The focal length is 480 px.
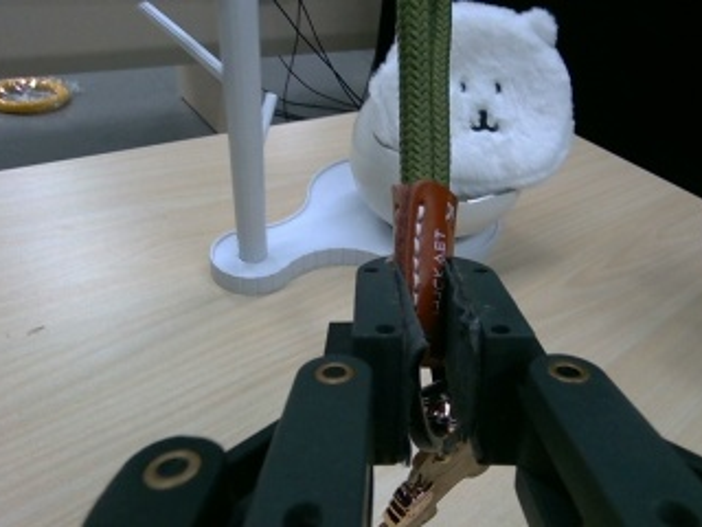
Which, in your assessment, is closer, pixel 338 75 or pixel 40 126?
pixel 40 126

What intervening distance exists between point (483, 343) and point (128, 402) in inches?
9.25

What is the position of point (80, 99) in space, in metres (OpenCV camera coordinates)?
(-1.117, -0.677, 2.041)

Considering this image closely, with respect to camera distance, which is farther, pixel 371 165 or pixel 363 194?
pixel 363 194

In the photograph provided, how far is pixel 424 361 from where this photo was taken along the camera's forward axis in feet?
0.326

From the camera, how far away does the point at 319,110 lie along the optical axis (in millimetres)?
2047

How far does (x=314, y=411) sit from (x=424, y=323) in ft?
0.149

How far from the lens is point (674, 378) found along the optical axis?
0.988 ft

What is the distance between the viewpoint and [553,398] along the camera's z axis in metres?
0.064

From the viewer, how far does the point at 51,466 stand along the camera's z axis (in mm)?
229

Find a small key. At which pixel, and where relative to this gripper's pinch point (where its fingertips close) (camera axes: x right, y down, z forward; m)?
(435,466), offset (0.000, 0.034, -0.017)

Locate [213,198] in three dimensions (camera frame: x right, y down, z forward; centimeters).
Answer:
(-11.6, -5.5, 41.3)

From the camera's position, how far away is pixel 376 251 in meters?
0.353

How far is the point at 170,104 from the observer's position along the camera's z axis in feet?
6.893

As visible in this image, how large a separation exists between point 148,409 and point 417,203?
211mm

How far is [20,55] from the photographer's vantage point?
1.322 metres

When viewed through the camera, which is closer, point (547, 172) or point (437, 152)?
point (437, 152)

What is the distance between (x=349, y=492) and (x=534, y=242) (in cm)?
39.3
